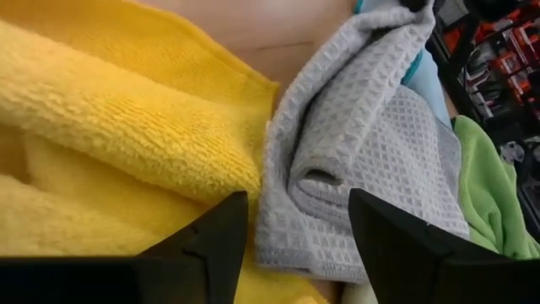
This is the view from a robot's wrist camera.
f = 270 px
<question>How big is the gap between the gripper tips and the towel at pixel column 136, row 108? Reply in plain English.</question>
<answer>Looks like 6.7 centimetres.</answer>
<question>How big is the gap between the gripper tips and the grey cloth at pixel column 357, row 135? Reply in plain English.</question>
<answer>Looks like 4.1 centimetres.</answer>
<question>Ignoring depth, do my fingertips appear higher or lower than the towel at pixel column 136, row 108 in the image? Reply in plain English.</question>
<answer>In the image, the fingertips appear lower than the towel at pixel column 136, row 108.</answer>
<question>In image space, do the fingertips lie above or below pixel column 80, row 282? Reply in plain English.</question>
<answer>In the image, the fingertips are above pixel column 80, row 282.</answer>
